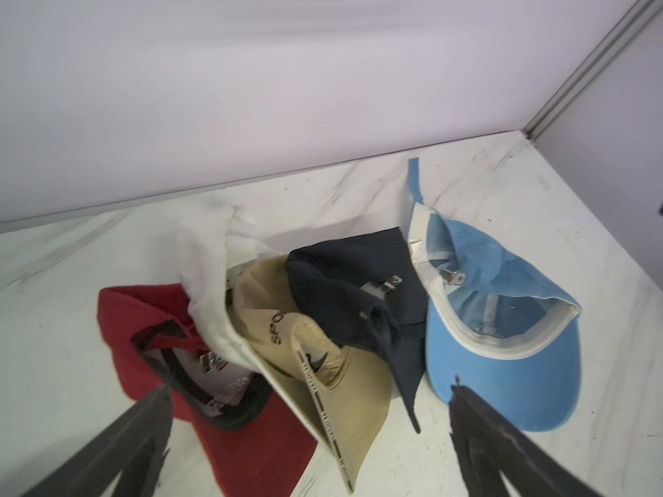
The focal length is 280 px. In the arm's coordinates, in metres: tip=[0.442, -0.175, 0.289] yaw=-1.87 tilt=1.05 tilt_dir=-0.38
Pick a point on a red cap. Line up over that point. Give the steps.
Red cap: at (129, 313)
Where the gripper would land: (284, 426)
Offset right in the picture ≈ -0.137 m
Offset up in the picture ≈ 0.073 m
Picture right, in the arm's axes = (cos(yaw), sin(yaw)) = (cos(-1.87), sin(-1.87)) = (-0.295, -0.956)
Picture up, in the arm's axes = (-sin(yaw), cos(yaw)) = (0.956, -0.295)
Move = offset right × picture right + offset up × picture up = -0.137 × (-0.295, -0.956) + 0.073 × (0.956, -0.295) = (0.110, 0.109) m
New position = tip + move = (0.442, -0.175) + (0.110, 0.109) = (0.552, -0.066) m
Length of the move = √(0.110² + 0.109²) = 0.155 m
Lined up before the move (within 0.02 m)? 0.155 ≥ 0.02, so no
